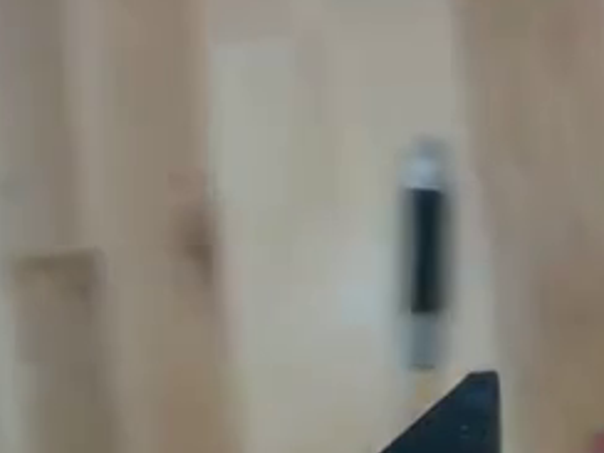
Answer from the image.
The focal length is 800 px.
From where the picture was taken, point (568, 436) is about 22.3 centimeters away.
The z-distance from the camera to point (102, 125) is 29.3 centimeters.
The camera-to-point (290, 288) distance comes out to 26.2 centimeters.
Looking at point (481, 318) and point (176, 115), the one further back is point (176, 115).
